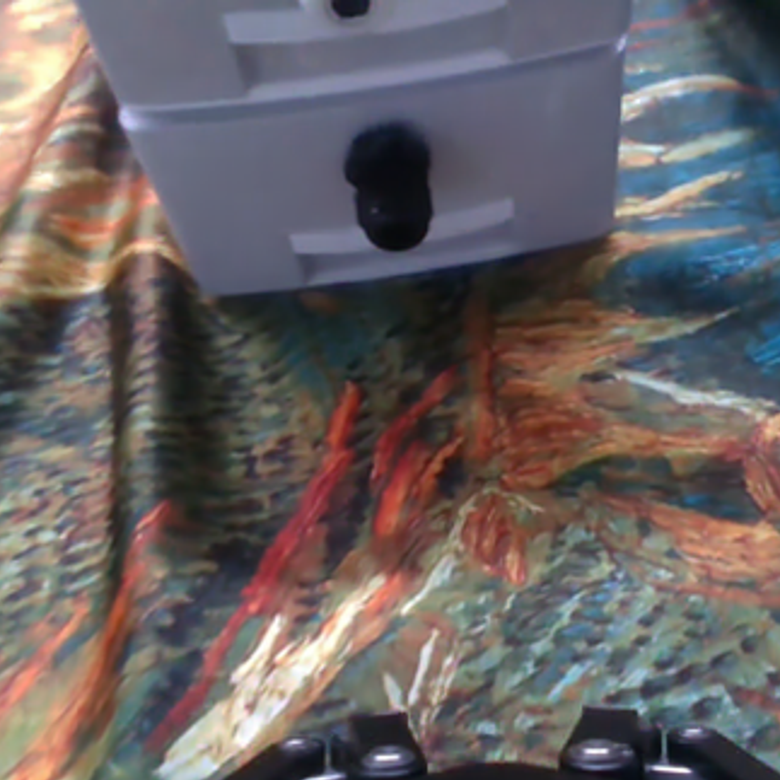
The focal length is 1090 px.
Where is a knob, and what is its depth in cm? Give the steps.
Pixel: (385, 165)
Edge pixels: (356, 189), (429, 185)
Apparent size = sqrt((429 - 356)**2 + (189 - 185)**2) = 73 px
Actual size ~ 2.3 cm
Distance from the camera = focal length * actual size / apparent size = 1090 * 2.3 / 73 = 34.3 cm
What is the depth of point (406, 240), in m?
0.350
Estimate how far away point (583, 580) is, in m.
0.355
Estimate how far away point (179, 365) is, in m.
0.401
